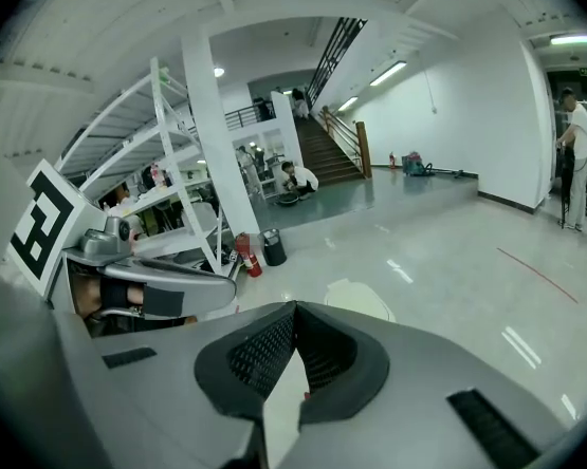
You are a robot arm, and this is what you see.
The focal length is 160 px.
**Question:** Taking depth into account, what's the distance between the surface at (x=286, y=260) and the surface at (x=346, y=177) in metres? Number only.
**Answer:** 2.64

**Question:** what's the real distance the surface at (x=332, y=296) to the surface at (x=356, y=205)
Use metres. Number only.
**Answer:** 1.50

**Question:** Which is nearer to us in this shot, the surface at (x=346, y=177) or the surface at (x=286, y=260)?
**Answer:** surface at (x=286, y=260)

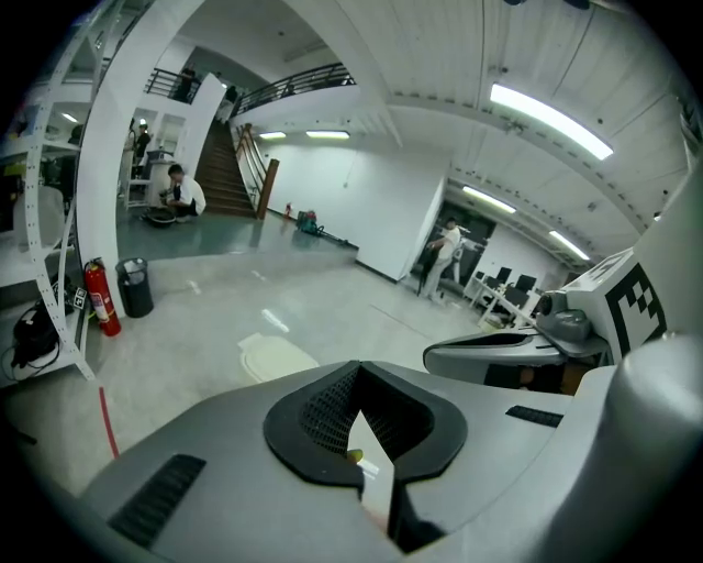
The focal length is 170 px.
**Question:** Taking depth into account, what's the distance between the surface at (x=237, y=156) and the surface at (x=363, y=263) in metres? Number only.
**Answer:** 4.53

**Question:** what's the real distance the surface at (x=473, y=166) to the surface at (x=231, y=223)
Use metres. Number only.
**Answer:** 4.49

**Question:** Which is nearer to us in this shot, the surface at (x=231, y=223) or the surface at (x=363, y=263)?
**Answer:** surface at (x=231, y=223)

